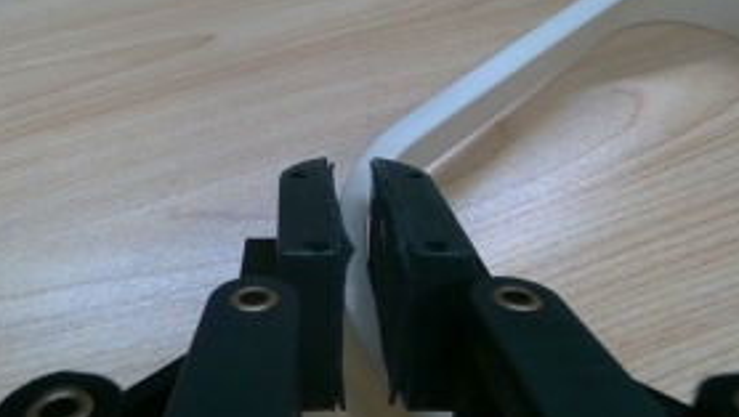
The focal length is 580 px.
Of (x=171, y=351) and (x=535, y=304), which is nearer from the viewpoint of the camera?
(x=535, y=304)

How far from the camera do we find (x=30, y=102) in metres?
0.158

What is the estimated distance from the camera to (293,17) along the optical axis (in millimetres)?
182

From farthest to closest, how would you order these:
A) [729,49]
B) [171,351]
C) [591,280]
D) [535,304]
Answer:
1. [729,49]
2. [591,280]
3. [171,351]
4. [535,304]

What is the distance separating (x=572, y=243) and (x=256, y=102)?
9.5cm

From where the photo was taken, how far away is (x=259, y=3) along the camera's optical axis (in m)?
0.184

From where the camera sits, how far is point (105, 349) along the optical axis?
13.2cm

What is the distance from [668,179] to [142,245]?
0.144 meters

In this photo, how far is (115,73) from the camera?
166 millimetres

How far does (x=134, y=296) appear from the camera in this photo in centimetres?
13.8

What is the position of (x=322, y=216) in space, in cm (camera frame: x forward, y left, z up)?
(8.9, 0.7, -0.1)

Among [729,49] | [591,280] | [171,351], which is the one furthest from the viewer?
[729,49]

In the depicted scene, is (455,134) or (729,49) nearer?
(455,134)

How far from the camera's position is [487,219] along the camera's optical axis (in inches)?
6.25

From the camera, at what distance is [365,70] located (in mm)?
176

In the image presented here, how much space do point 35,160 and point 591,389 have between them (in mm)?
149

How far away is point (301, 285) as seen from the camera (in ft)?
0.264

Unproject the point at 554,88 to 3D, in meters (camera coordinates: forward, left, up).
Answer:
(0.180, -0.055, 0.036)

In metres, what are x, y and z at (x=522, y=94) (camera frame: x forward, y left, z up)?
(0.172, -0.043, 0.033)

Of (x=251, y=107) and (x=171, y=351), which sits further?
(x=251, y=107)

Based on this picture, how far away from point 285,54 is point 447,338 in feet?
0.393

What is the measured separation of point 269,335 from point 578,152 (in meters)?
0.129

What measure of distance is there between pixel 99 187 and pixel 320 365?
3.90 inches
